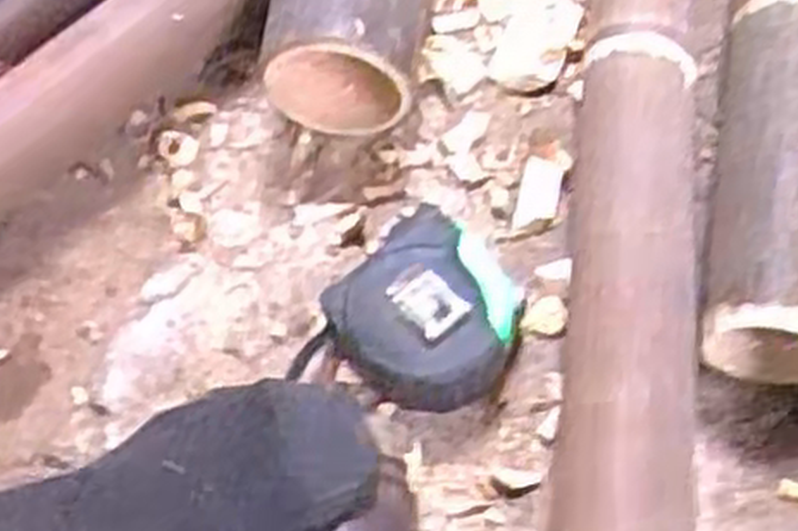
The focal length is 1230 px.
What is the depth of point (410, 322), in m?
0.533
